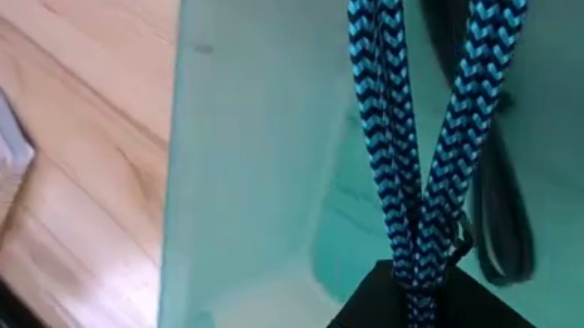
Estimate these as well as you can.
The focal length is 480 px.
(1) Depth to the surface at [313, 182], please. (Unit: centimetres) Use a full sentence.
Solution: In this image, the depth of the surface at [313, 182] is roughly 18.5cm.
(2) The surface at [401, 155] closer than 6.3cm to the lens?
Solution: nope
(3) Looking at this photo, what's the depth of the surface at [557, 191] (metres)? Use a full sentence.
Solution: The depth of the surface at [557, 191] is 0.126m.
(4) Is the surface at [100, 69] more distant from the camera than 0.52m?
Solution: nope
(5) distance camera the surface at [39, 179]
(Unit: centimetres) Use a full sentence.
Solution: The surface at [39, 179] is at a depth of 33.8cm.
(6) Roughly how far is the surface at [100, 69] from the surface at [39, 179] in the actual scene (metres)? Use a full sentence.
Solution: As the crow flies, the surface at [100, 69] to the surface at [39, 179] is 0.120m.
